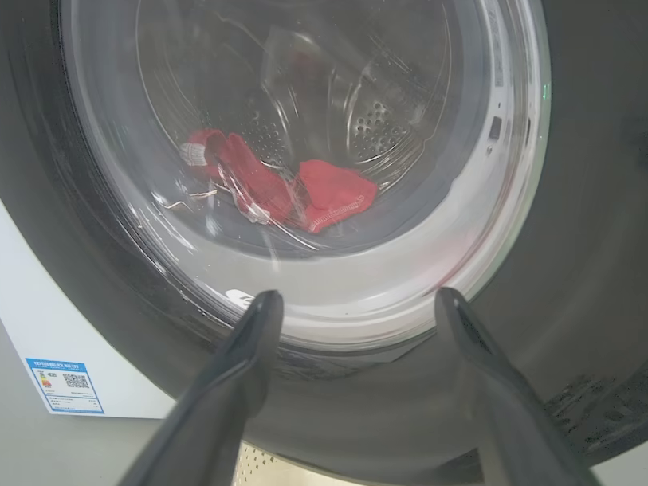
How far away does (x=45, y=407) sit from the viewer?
55.8 centimetres

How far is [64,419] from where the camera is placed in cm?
54.7

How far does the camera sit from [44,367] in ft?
1.563

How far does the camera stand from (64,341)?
0.451 metres

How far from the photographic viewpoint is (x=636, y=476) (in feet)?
1.802

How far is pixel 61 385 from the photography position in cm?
49.6

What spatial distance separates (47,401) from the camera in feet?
1.690
